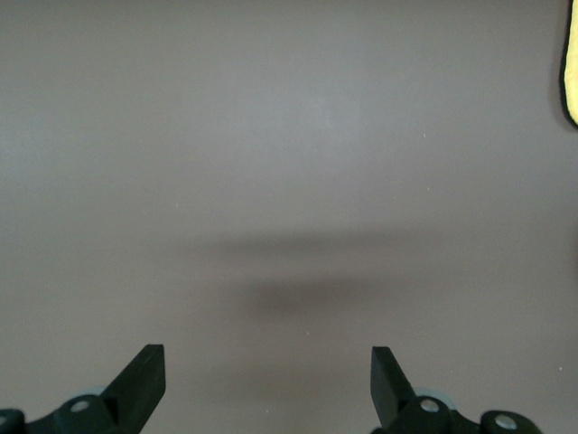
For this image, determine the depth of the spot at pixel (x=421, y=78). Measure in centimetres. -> ~47.8 cm.
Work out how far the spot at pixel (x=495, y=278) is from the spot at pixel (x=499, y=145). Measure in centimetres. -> ~19.2 cm.
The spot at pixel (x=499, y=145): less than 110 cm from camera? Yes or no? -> Yes.
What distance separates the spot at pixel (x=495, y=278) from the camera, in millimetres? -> ~512 mm.
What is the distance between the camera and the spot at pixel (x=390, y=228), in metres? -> ~0.509 m.
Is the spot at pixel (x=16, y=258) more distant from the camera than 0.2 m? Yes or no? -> Yes.
